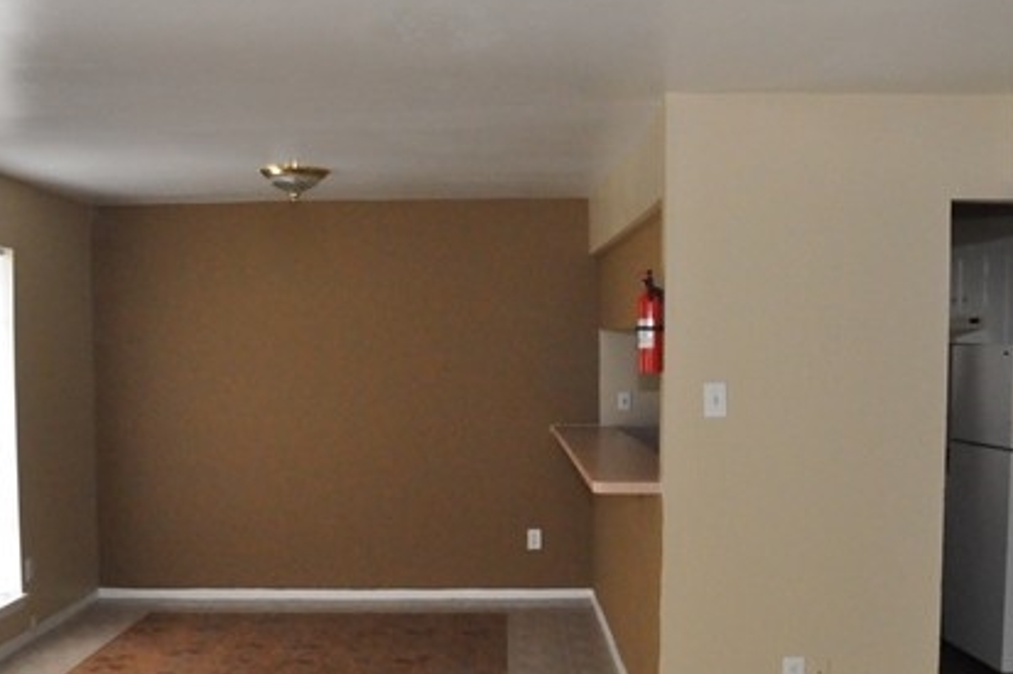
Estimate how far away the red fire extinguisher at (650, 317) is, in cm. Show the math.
Endpoints: (649, 270), (649, 377)
Physical span ≈ 38.0 cm
Apparent span = 377 - 270 = 107 px
Focal length ≈ 1190 px
Distance = focal length · physical span / apparent span = 1190 · 38.0 / 107 = 422.6 cm
